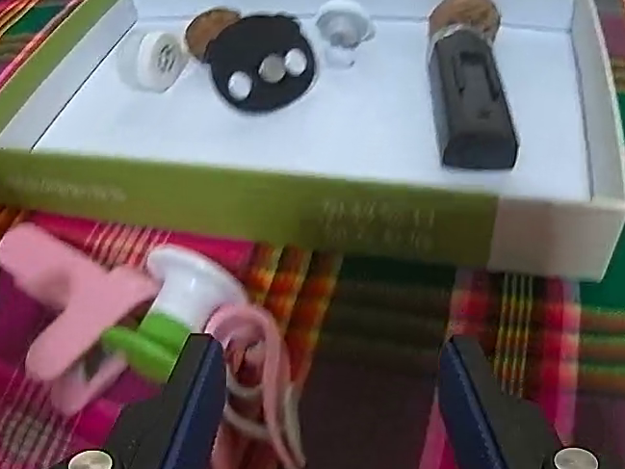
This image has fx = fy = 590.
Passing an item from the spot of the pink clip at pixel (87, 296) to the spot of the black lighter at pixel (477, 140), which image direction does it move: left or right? right
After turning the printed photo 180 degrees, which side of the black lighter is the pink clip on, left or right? right
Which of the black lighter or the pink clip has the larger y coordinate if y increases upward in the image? the black lighter
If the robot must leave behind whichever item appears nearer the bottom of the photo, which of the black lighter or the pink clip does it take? the black lighter
